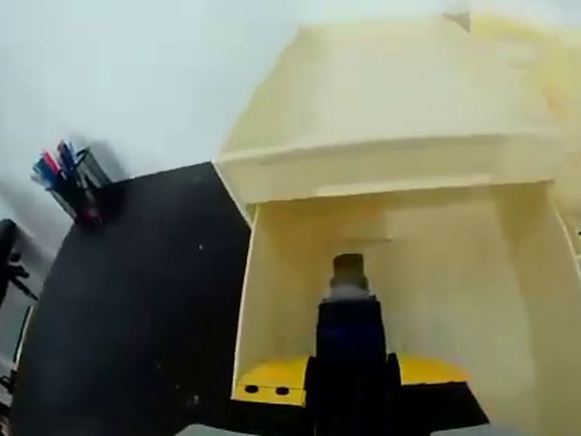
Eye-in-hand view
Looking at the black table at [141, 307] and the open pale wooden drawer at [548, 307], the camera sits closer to the open pale wooden drawer.
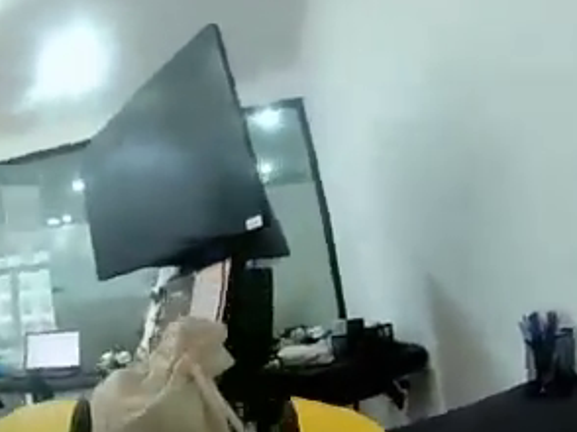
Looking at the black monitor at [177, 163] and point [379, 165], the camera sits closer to the black monitor at [177, 163].
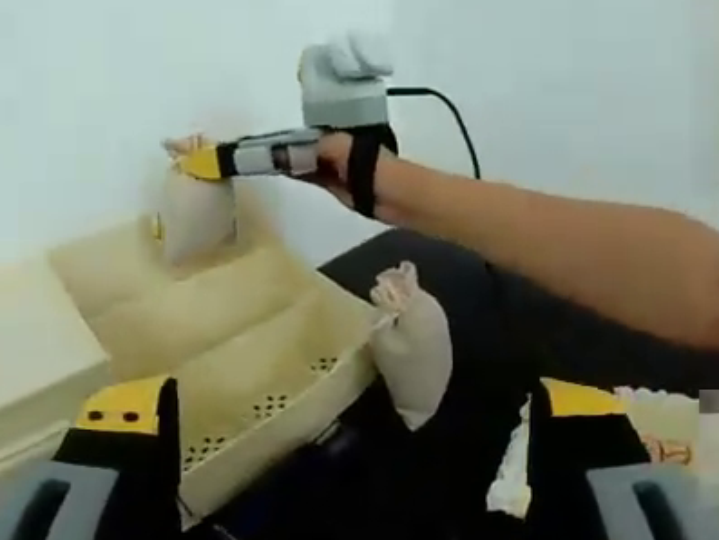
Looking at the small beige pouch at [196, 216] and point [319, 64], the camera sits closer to point [319, 64].
